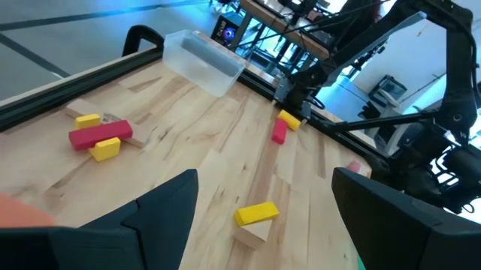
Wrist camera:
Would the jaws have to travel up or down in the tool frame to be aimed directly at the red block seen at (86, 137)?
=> Down.
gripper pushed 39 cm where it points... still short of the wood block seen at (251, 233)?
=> No.
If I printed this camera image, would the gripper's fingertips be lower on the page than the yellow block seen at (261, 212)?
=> No.
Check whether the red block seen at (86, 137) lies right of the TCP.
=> No.
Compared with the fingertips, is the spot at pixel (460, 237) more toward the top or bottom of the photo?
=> Bottom.
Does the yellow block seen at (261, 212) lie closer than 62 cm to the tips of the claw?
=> Yes.
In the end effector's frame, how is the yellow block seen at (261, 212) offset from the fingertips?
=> Right: 1.8 cm, down: 18.6 cm, forward: 22.2 cm.
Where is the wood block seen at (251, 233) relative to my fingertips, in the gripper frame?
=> Right: 0.1 cm, down: 18.1 cm, forward: 17.0 cm.
